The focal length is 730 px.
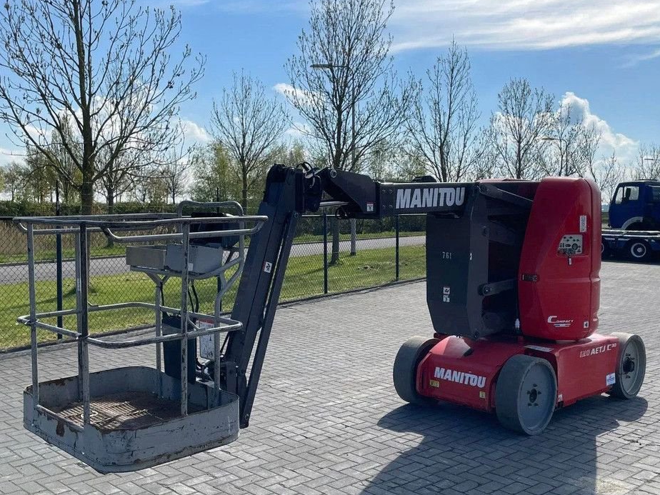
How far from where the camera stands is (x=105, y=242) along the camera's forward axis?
17.4 meters

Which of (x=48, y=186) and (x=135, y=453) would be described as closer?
(x=135, y=453)

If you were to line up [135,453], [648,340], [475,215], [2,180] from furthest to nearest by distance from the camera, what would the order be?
1. [2,180]
2. [648,340]
3. [475,215]
4. [135,453]

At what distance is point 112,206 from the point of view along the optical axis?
2072 cm

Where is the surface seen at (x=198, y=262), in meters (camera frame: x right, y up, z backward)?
(-0.83, -0.10, -4.63)

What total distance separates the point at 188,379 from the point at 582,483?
301 centimetres

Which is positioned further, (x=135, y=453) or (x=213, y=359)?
(x=213, y=359)

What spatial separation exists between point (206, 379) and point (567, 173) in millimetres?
31692

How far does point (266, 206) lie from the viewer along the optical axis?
5.29m

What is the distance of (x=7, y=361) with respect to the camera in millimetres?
9374

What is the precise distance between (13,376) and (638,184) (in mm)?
25809

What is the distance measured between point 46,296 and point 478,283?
10.9m

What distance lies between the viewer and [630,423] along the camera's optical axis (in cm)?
691

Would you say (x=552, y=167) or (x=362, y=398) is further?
(x=552, y=167)

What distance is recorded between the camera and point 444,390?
695 centimetres

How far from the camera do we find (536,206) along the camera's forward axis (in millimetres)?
6904

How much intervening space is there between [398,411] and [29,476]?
343 cm

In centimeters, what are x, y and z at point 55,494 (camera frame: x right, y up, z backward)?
(-196, -176, -518)

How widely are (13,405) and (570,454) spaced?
17.8ft

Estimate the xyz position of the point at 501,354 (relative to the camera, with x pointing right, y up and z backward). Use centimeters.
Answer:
(159, -100, -677)

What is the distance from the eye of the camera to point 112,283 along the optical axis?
16991mm

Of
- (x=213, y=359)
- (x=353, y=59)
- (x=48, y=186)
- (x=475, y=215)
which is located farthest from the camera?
(x=48, y=186)

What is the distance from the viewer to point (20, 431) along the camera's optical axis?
661 cm
